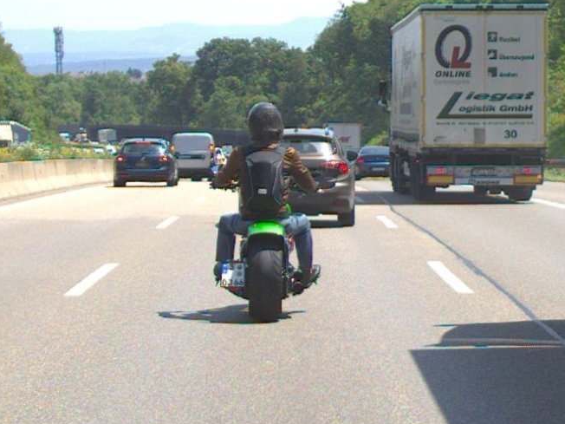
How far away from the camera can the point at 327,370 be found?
1832 centimetres

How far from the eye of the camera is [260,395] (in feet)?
54.3

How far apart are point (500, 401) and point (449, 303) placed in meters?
8.70

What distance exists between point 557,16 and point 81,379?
138 ft

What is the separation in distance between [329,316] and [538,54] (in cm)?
3655

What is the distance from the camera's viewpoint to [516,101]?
193ft

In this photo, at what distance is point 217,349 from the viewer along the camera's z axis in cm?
1979

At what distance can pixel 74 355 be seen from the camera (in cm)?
1913

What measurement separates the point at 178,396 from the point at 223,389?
57cm

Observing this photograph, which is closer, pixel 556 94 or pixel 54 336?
pixel 54 336

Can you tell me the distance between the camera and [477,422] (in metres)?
15.2

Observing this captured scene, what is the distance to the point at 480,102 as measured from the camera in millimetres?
58970

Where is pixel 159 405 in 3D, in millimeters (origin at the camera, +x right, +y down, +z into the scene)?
(-653, 1025, 15876)

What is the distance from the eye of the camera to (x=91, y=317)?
22.8 metres

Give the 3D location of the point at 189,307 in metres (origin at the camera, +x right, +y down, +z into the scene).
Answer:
(-0.75, 0.76, 24.02)

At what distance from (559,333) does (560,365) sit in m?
2.73

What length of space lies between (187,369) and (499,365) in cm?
198

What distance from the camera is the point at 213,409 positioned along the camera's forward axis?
15.8 metres

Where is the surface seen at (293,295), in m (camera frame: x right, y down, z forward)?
(0.08, 0.60, 21.61)
